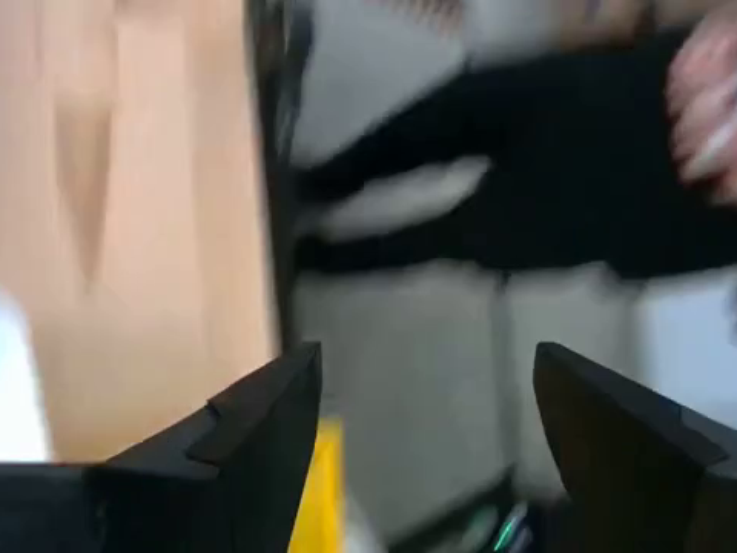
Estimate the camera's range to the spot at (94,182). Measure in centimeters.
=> 31.6 cm.
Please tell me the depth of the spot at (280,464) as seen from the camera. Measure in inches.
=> 3.0 in.
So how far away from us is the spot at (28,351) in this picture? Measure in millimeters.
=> 289 mm.
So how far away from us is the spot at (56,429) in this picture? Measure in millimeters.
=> 296 mm.
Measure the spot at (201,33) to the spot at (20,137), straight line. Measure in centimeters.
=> 14.5 cm.
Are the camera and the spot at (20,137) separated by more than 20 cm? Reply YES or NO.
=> YES.
